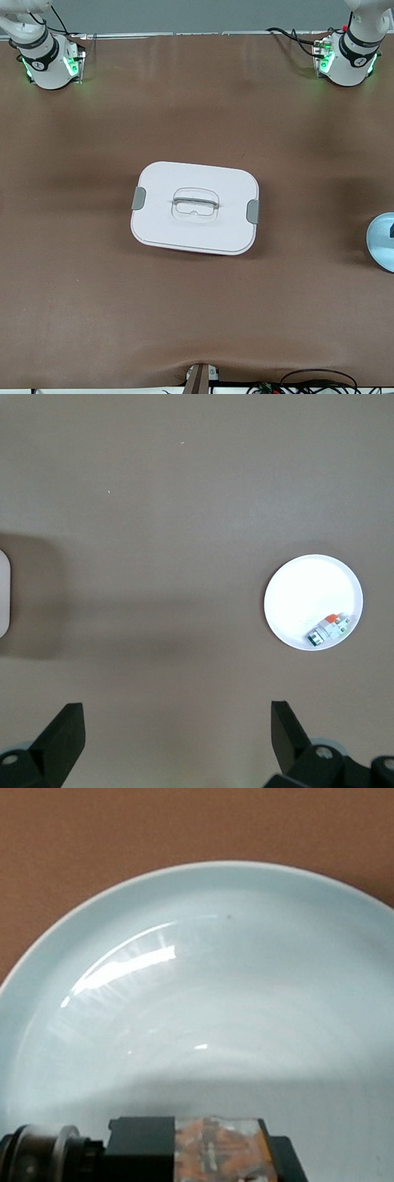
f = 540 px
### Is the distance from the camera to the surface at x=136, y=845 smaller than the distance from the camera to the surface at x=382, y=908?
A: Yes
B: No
B

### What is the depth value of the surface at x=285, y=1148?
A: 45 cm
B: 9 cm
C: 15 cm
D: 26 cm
C

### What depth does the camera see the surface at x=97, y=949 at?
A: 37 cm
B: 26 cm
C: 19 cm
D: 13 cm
C

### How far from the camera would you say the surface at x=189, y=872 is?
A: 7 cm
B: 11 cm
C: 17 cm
C

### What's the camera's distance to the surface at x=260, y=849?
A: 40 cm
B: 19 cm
B

